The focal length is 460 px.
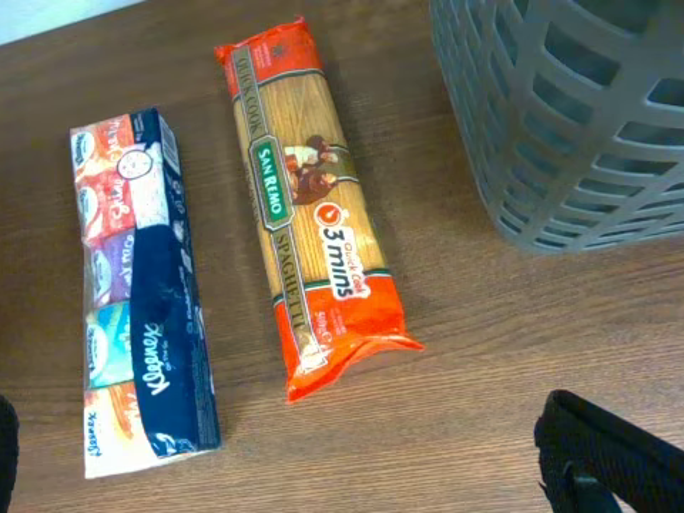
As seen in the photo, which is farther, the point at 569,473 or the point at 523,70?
the point at 523,70

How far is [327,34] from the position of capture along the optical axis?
0.43m

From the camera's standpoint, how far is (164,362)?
286 millimetres

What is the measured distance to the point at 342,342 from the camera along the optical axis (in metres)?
0.29

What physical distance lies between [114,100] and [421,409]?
39.5 centimetres

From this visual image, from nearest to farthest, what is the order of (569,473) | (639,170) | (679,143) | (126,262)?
(569,473) → (679,143) → (639,170) → (126,262)

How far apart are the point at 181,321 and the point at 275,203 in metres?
0.11

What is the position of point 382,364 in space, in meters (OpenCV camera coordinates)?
(0.028, 0.075, 0.325)

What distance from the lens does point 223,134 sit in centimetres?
40.6

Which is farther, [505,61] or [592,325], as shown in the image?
[592,325]

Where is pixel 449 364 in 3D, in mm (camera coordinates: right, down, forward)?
(72, 73, 319)

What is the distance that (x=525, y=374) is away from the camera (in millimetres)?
312

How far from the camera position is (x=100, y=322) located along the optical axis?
296mm

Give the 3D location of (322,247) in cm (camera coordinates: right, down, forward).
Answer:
(-1.4, -0.6, 32.0)

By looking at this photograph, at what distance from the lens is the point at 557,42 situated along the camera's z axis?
0.460 ft

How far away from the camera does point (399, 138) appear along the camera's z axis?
1.248 feet

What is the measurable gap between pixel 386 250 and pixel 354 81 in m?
0.16

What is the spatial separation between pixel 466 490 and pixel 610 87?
250 mm

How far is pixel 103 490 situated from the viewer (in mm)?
320

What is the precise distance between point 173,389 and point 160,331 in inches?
1.51

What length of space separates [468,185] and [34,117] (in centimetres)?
42.4

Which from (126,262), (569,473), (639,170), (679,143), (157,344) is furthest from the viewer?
(126,262)

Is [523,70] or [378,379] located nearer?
[523,70]
